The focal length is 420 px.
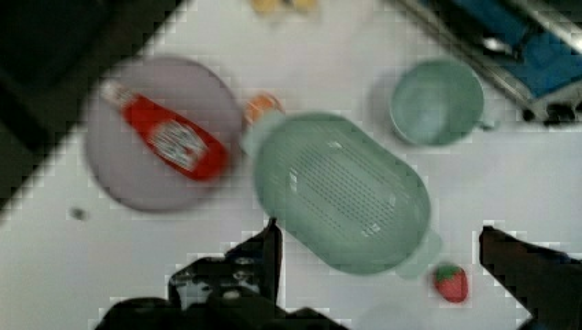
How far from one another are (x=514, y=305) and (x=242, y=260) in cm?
67.7

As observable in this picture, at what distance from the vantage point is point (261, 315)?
9.4cm

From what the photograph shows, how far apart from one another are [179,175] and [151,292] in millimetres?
177

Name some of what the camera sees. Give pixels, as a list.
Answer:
- strainer [343, 191]

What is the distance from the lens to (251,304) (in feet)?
0.322

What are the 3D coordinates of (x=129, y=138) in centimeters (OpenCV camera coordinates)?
(-24.4, -3.2, 61.8)

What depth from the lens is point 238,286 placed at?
4.12 inches

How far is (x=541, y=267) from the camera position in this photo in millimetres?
131

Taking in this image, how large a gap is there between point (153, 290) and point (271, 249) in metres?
0.562

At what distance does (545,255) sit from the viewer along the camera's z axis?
0.133 meters

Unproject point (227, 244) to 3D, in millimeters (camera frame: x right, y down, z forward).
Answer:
(-106, 125, 636)

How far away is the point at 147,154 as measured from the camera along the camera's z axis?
2.040ft

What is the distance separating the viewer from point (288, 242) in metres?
0.637

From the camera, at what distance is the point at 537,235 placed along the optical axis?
662 millimetres
